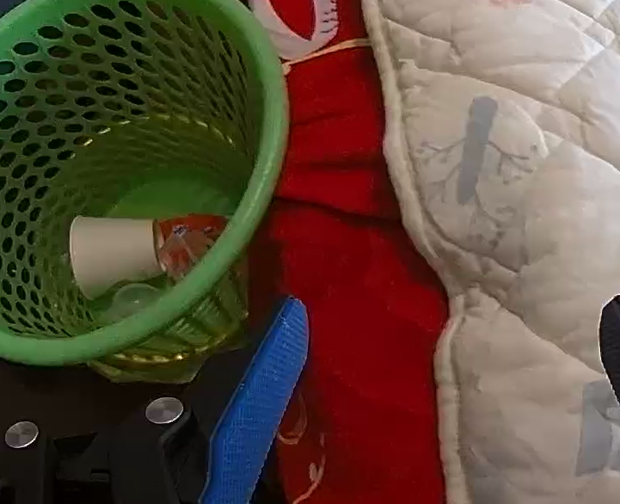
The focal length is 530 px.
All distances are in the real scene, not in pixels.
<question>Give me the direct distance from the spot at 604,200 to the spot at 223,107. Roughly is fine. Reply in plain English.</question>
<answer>31 cm or so.</answer>
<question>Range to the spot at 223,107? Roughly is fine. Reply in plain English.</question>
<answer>Looks like 41 cm.</answer>
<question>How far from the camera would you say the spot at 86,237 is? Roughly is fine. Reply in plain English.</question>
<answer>46 cm.</answer>
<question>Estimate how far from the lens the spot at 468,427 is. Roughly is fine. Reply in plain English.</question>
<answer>Its depth is about 19 cm.</answer>
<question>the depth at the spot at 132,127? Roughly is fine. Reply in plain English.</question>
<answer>47 cm, roughly.</answer>
